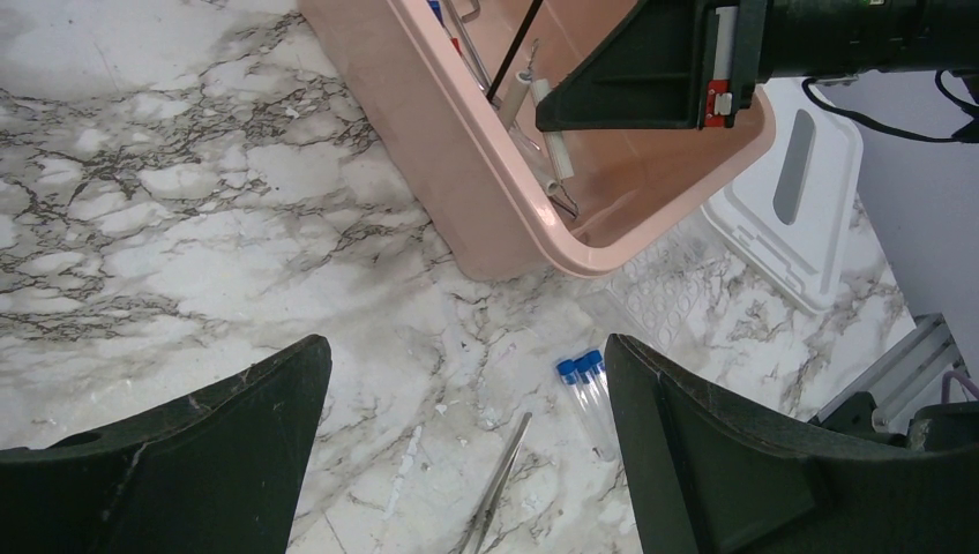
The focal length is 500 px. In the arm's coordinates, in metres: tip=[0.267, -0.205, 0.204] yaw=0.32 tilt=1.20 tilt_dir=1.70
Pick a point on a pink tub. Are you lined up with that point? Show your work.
Pink tub: at (647, 172)
Where the gripper would land if it went straight down: (349, 389)
Offset right in the image ≈ 0.208 m
Offset up in the image ≈ 0.170 m
Image right, in the arm's axes = (cos(yaw), sin(yaw)) = (cos(0.32), sin(0.32)) = (0.949, 0.315)
Image up, in the arm's axes = (-sin(yaw), cos(yaw)) = (-0.315, 0.949)
Move = offset right × image right + offset up × image up = 0.208 × (0.949, 0.315) + 0.170 × (-0.315, 0.949) = (0.144, 0.227) m
Goal = tip + move = (0.267, -0.205) + (0.144, 0.227) = (0.411, 0.022) m
Distance to move = √(0.144² + 0.227²) = 0.269 m
Lined up (within 0.02 m)? 0.269 ≥ 0.02, so no
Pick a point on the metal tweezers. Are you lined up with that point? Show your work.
Metal tweezers: at (487, 514)
Where the gripper would land if it went straight down: (349, 389)
Offset right in the image ≈ 0.098 m
Offset up in the image ≈ -0.080 m
Image right, in the arm's axes = (cos(yaw), sin(yaw)) = (cos(0.32), sin(0.32)) = (0.949, 0.315)
Image up, in the arm's axes = (-sin(yaw), cos(yaw)) = (-0.315, 0.949)
Move = offset right × image right + offset up × image up = 0.098 × (0.949, 0.315) + (-0.080) × (-0.315, 0.949) = (0.118, -0.045) m
Goal = tip + move = (0.267, -0.205) + (0.118, -0.045) = (0.385, -0.250) m
Distance to move = √(0.118² + (-0.045)²) = 0.126 m
Lined up (within 0.02 m)? 0.126 ≥ 0.02, so no
